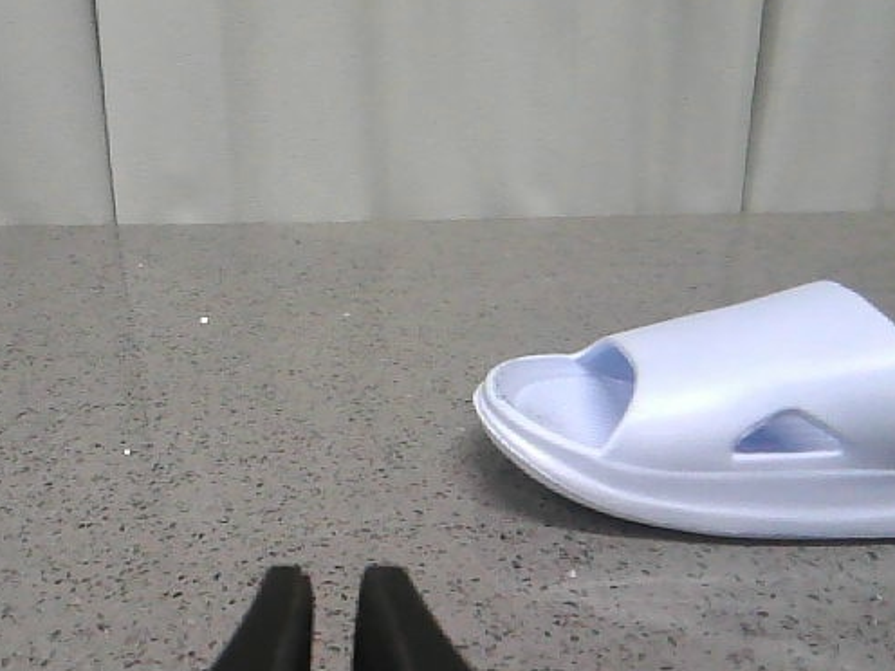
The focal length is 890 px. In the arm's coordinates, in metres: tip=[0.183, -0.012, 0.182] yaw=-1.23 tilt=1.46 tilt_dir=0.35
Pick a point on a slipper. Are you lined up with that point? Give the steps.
Slipper: pixel (733, 413)
Going straight down, the gripper lands: below the picture
Gap right in the picture ≈ 0.117 m
Gap up in the picture ≈ 0.142 m
Picture right, in the arm's axes = (cos(yaw), sin(yaw)) = (cos(-1.23), sin(-1.23)) = (0.334, -0.942)
Picture up, in the arm's axes = (-sin(yaw), cos(yaw)) = (0.942, 0.334)
Move = gap right · picture right + gap up · picture up = 0.117 · (0.334, -0.942) + 0.142 · (0.942, 0.334) = (0.173, -0.063) m
New position = tip + move = (0.183, -0.012) + (0.173, -0.063) = (0.356, -0.075) m
Length of the move = √(0.173² + (-0.063)²) = 0.184 m
Lined up (within 0.02 m)? 0.184 ≥ 0.02, so no
